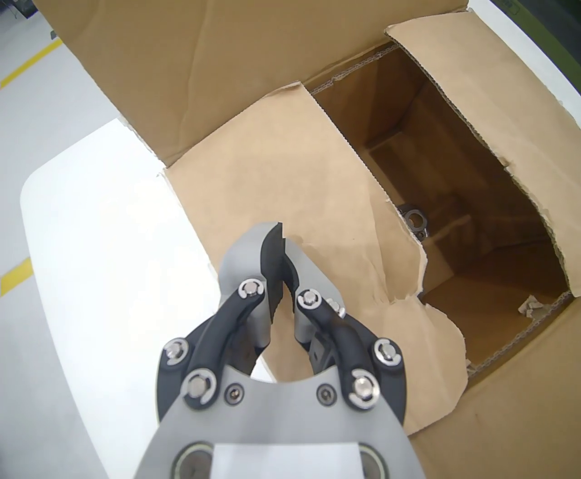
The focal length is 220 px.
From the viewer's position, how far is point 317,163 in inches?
5.97

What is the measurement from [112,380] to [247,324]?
1.160 ft

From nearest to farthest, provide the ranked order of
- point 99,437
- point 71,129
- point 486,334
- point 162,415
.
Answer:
point 162,415 → point 486,334 → point 99,437 → point 71,129

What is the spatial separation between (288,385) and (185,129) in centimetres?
16.9

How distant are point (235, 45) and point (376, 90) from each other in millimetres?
152

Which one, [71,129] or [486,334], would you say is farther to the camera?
[71,129]

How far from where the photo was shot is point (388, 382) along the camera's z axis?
0.214ft

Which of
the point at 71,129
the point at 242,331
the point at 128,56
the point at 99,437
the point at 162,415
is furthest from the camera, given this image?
the point at 71,129

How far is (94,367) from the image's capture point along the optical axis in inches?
11.76

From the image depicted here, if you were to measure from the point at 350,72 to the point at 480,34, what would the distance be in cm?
12.1

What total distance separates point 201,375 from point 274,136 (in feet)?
0.50

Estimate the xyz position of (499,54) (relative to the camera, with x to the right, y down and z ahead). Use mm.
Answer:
(182, -157, 155)

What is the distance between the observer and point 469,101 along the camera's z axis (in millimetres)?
149

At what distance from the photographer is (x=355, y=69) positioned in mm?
173

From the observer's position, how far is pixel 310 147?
0.15m

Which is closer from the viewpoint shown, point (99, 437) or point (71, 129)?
point (99, 437)

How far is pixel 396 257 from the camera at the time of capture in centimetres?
13.1

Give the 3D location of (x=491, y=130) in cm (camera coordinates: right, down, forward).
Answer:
(15.1, -8.1, 14.4)

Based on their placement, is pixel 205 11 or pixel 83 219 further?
pixel 83 219

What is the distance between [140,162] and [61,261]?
0.21 metres

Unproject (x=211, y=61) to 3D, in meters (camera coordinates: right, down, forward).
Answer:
(-0.046, -0.118, 0.134)

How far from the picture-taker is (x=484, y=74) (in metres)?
0.15

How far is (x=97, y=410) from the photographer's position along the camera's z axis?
0.944 feet
